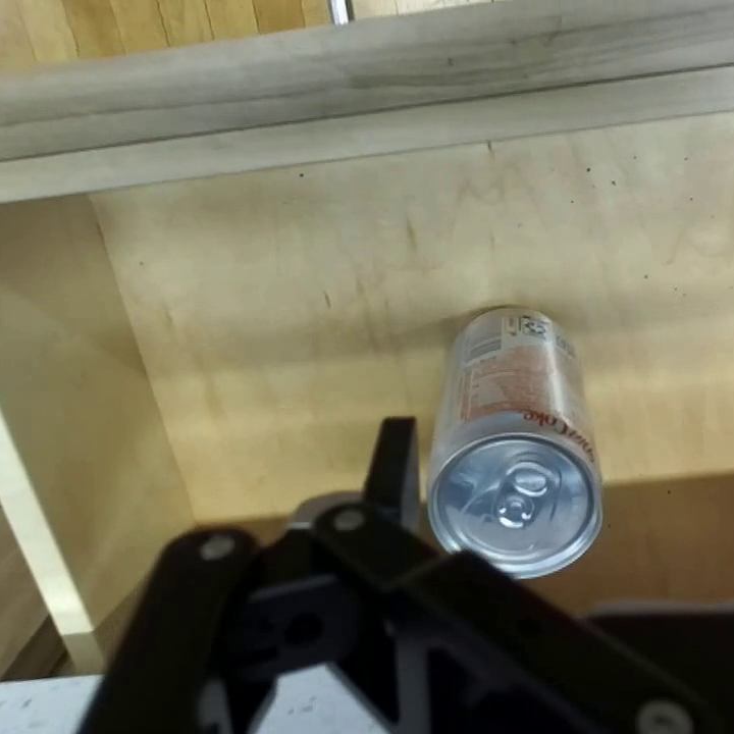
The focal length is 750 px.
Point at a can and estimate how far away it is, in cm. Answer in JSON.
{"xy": [523, 391], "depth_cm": 23.9}
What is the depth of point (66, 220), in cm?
28.4
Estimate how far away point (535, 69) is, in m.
0.17
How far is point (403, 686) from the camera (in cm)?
9.9
